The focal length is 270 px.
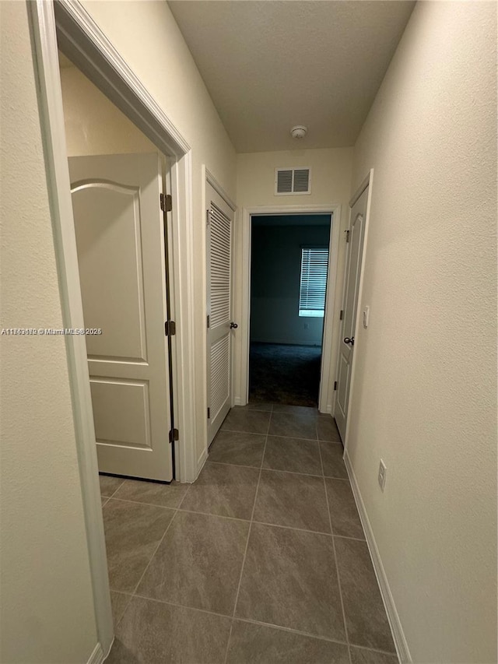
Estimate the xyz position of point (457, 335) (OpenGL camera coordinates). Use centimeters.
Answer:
(63, -1, -80)

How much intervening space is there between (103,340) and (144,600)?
131 cm

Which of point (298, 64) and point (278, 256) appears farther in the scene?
point (278, 256)

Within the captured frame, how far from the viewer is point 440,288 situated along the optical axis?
906 millimetres

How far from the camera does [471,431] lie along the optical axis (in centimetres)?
71

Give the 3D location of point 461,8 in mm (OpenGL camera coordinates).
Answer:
(675, 1028, -848)

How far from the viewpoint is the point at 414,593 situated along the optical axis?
0.95 metres

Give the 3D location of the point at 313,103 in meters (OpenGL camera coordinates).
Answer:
(0.45, 1.60, -1.86)

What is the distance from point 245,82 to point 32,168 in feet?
5.44

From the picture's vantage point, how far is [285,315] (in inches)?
240

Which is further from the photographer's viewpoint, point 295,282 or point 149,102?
point 295,282

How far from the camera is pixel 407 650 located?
0.96m

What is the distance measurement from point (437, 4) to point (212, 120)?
135 cm

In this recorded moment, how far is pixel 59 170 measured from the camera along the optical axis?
0.69 metres

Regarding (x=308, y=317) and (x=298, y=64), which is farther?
(x=308, y=317)

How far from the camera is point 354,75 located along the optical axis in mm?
1621

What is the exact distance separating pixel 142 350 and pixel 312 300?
4.82 meters

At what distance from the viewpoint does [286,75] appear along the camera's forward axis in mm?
1612

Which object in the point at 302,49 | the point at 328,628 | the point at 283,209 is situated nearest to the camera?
the point at 328,628

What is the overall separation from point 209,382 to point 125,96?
5.69ft

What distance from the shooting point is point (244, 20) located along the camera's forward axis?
129cm

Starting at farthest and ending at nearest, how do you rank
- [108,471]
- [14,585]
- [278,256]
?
1. [278,256]
2. [108,471]
3. [14,585]

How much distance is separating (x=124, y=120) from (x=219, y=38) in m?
0.67
